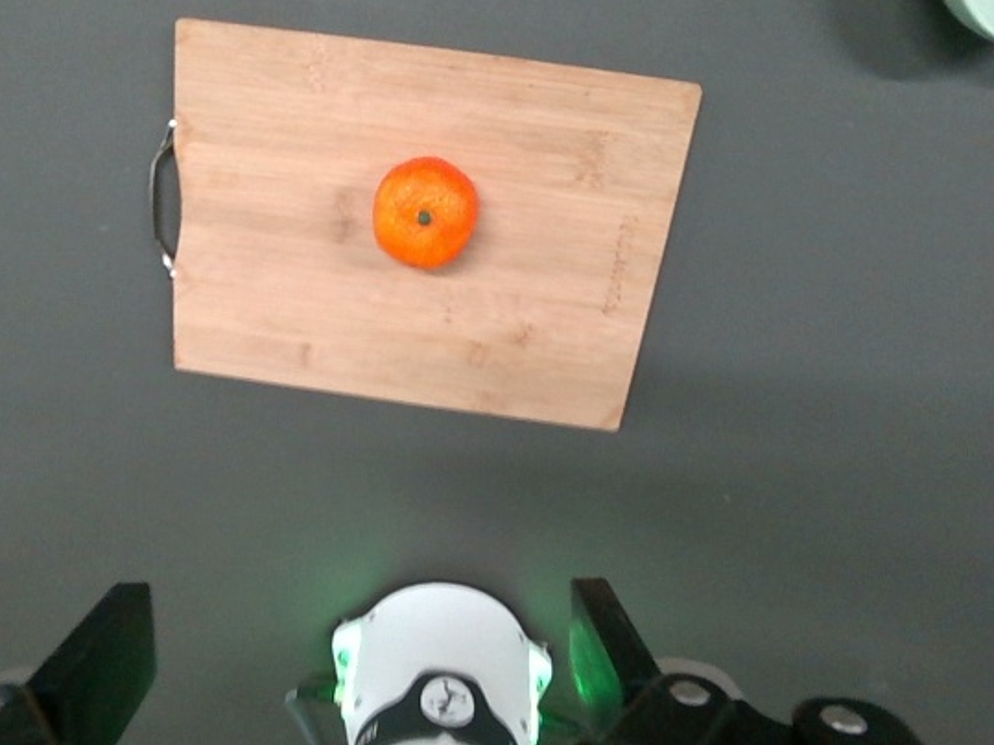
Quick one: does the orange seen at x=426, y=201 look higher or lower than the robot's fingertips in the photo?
In the photo, the orange seen at x=426, y=201 appears higher than the robot's fingertips.

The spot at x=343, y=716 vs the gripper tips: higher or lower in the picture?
In the picture, the spot at x=343, y=716 appears lower than the gripper tips.

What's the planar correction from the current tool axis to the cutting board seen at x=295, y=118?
In the gripper's frame, pointing the fingers straight at the cutting board seen at x=295, y=118 calls for a shift of 6.3cm to the left and 18.9cm up.

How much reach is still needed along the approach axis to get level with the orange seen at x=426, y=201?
Looking down the gripper's axis, the fingertips are behind the orange seen at x=426, y=201 by 26.6cm.

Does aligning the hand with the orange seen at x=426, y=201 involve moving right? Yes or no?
Yes.

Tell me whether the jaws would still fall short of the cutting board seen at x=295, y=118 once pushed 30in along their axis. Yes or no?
No.

